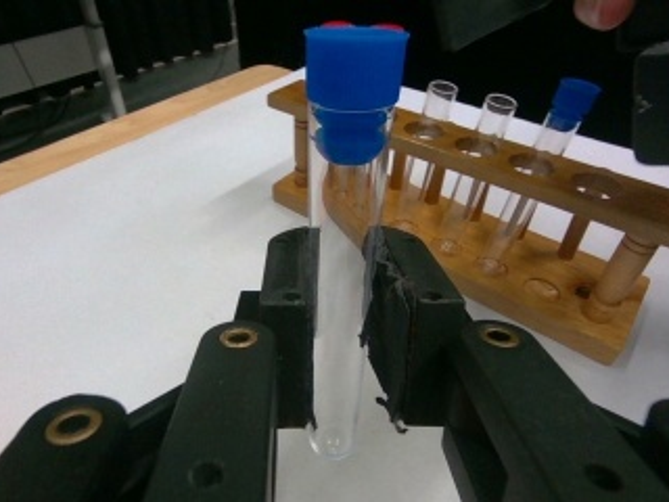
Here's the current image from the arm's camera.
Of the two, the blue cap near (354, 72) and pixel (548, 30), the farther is pixel (548, 30).
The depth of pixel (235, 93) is fifty-five centimetres.
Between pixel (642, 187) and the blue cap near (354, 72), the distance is twenty-one centimetres.
